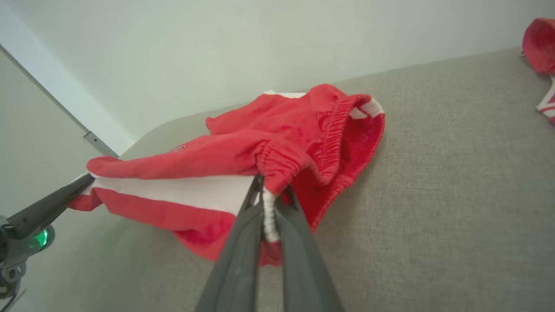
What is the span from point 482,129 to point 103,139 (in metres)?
1.616

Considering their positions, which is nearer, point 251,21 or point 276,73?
point 251,21

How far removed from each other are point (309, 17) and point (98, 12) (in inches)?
27.28

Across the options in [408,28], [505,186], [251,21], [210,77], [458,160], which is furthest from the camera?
[210,77]

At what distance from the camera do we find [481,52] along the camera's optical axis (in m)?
0.389

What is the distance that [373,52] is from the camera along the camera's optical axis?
462mm

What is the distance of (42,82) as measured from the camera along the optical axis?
3.531 ft

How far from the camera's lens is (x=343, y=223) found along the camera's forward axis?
6.62 inches

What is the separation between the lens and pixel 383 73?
0.340 meters

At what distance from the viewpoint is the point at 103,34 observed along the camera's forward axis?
27.70 inches

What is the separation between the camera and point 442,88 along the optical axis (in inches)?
9.54

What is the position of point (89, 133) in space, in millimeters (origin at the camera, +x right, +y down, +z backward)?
(-1024, -209, -1133)

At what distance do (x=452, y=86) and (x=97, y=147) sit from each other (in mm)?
1512

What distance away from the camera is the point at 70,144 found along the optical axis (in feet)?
3.486

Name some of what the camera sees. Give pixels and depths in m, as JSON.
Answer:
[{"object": "elastic waistband", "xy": [334, 125], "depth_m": 0.171}]

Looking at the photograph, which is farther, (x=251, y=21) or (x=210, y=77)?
(x=210, y=77)

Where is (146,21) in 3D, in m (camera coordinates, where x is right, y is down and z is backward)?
(-0.387, -0.445, -0.612)

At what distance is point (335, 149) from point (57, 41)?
1.248m
